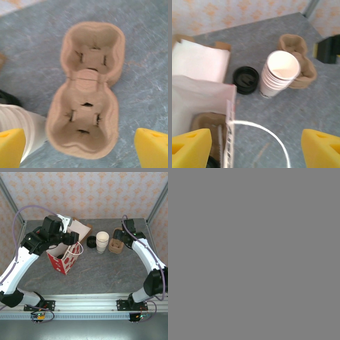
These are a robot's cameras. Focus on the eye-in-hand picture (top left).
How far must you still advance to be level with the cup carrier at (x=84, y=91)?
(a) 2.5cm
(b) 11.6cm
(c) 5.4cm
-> (b) 11.6cm
